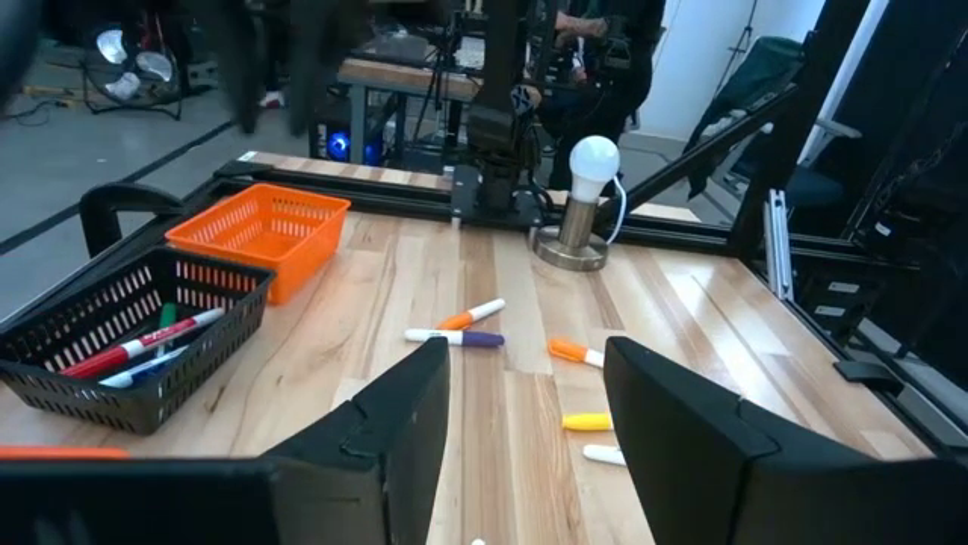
**Question:** Suppose the robot is aiming for the yellow marker @ [593, 421] but is positioned above the green marker @ [170, 311] by mistake. To fix this, should it move right or left?
**Answer:** Right

**Question:** Of the two ends of the x-interval covering the green marker @ [170, 311] and the yellow marker @ [593, 421], which, left or right, is set by the yellow marker @ [593, 421]?
**Answer:** Right

